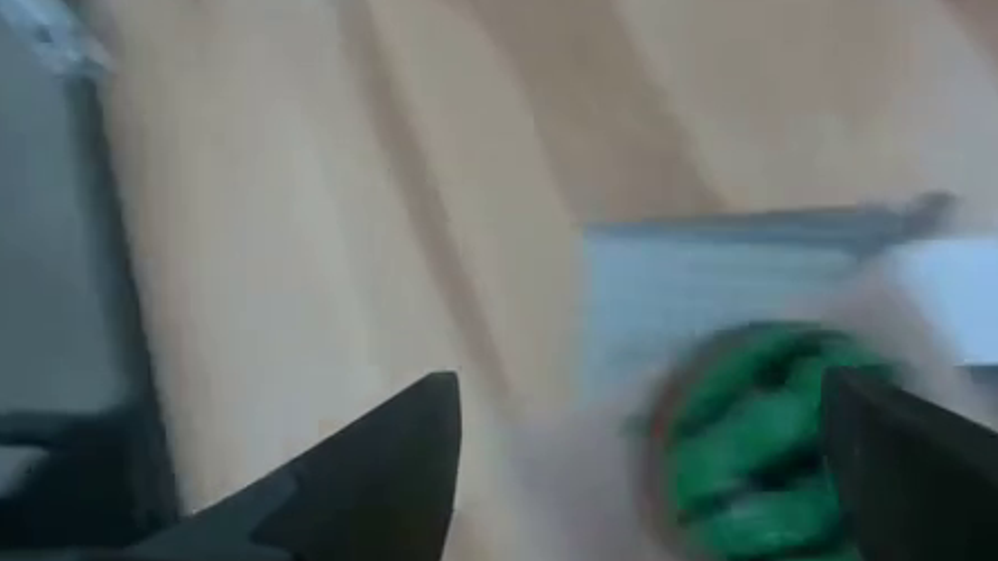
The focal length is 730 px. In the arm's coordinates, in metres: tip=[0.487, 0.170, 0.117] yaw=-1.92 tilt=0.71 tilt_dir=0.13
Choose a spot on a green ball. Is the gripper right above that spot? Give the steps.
Green ball: pixel (763, 458)
Going straight down, the gripper lands at: (704, 414)
Error right in the image ~ 0.012 m
Error up in the image ~ -0.009 m
Image right, in the arm's axes = (cos(yaw), sin(yaw)) = (cos(-1.92), sin(-1.92)) = (-0.342, -0.940)
Image up, in the arm's axes = (-sin(yaw), cos(yaw)) = (0.940, -0.342)
Move = error right * image right + error up * image up = 0.012 * (-0.342, -0.940) + (-0.009) * (0.940, -0.342) = (-0.013, -0.008) m
Goal = tip + move = (0.487, 0.170) + (-0.013, -0.008) = (0.474, 0.162) m
Length of the move = sqrt((-0.013)**2 + (-0.008)**2) = 0.015 m
Lined up (within 0.02 m)? 0.015 < 0.02, so yes
